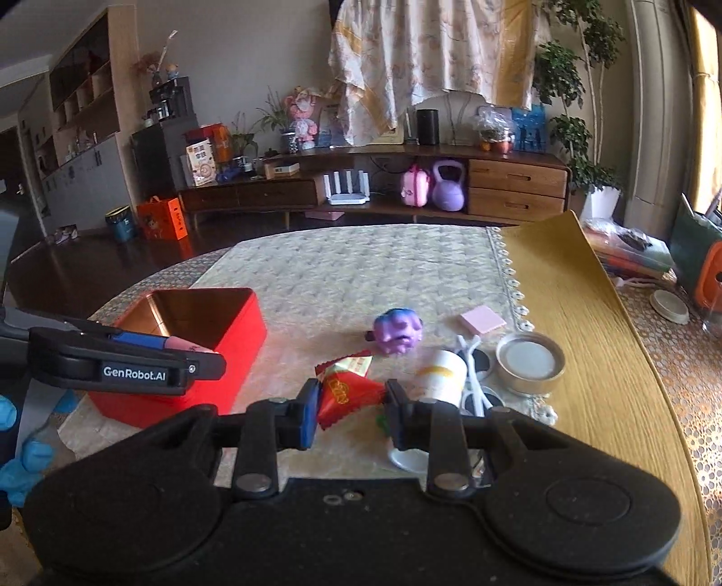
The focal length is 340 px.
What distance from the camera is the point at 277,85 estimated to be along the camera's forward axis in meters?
1.802

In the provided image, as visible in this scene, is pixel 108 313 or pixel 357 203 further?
pixel 357 203

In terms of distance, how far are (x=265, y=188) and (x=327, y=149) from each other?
444 millimetres

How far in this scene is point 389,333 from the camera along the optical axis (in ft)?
1.125

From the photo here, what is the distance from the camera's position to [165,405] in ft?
0.823

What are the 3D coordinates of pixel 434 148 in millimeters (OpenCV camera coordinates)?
(420, -844, 1610)

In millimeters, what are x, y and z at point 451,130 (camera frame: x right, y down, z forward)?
(559, -1023, 1693)

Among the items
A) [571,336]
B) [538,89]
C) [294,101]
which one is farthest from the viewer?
[294,101]

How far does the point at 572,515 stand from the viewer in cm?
4.1

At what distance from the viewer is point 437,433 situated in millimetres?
77

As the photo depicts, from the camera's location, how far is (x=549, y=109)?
1340mm

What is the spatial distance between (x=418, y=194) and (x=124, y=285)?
1.833 m

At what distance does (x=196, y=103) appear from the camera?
206.4 cm

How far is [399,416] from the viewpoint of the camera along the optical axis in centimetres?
9.9

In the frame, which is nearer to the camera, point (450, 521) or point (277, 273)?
point (450, 521)

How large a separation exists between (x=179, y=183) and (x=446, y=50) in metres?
2.006

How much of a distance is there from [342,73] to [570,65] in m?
1.199

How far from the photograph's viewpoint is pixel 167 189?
7.153 ft

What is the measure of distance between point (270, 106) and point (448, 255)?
1986mm

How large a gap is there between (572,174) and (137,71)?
10.577 ft

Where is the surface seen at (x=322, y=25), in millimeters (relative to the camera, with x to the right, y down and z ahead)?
(-193, -1689, 1469)

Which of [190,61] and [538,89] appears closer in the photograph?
[538,89]

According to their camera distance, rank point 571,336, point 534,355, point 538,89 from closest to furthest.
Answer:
point 534,355 < point 571,336 < point 538,89
